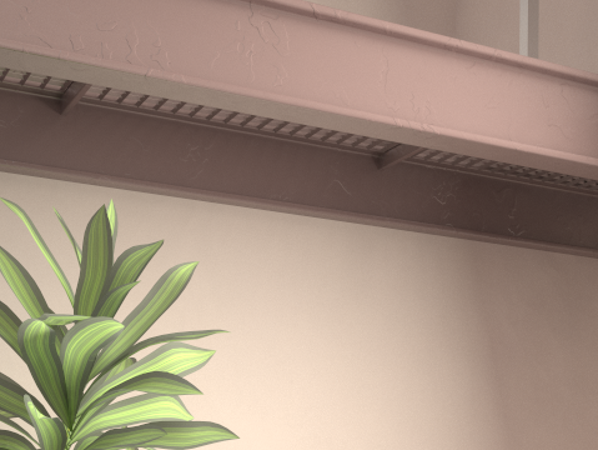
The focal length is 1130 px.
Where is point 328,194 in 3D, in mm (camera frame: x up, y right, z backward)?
(76, 82, -3232)

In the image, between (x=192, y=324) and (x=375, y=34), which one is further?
(x=192, y=324)

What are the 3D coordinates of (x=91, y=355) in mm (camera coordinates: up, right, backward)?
(-232, -377, -2110)

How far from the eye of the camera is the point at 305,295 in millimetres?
3153

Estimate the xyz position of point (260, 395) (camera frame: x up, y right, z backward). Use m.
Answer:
(-0.44, -0.11, -3.03)

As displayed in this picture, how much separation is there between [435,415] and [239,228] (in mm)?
762

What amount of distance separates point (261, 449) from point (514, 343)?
2.95ft

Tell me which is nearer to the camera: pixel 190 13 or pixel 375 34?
pixel 190 13

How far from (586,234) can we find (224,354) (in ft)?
4.18

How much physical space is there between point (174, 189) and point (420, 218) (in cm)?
74

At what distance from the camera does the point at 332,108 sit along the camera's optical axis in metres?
2.44

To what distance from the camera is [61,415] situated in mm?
2193

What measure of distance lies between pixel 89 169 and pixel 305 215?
586mm

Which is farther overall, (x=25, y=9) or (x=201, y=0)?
(x=201, y=0)

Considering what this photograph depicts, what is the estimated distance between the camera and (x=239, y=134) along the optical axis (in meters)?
3.15

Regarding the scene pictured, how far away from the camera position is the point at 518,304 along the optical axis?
11.4 feet

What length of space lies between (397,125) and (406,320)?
2.97 feet

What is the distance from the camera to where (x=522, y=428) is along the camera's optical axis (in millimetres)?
3381

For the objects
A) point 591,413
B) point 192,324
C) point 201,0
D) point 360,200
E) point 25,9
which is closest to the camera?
point 25,9

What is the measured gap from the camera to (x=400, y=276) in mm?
3297

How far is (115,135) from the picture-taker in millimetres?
3002

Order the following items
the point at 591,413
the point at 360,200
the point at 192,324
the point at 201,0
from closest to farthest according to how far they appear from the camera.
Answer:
1. the point at 201,0
2. the point at 192,324
3. the point at 360,200
4. the point at 591,413

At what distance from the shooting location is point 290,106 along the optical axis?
2.41 metres
